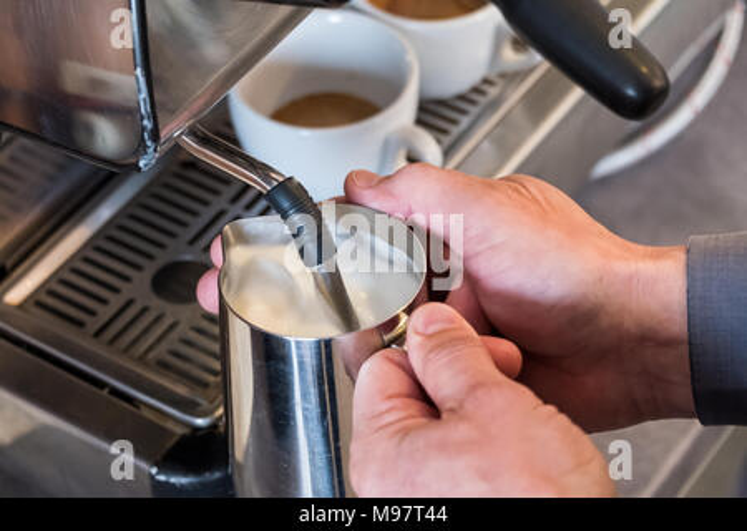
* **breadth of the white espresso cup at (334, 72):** 9.0 cm
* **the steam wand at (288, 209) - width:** 1.3 cm
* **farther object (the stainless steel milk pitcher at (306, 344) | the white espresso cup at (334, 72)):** the white espresso cup
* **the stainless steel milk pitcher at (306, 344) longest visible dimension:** 11.2 cm
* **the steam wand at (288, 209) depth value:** 58.9 cm
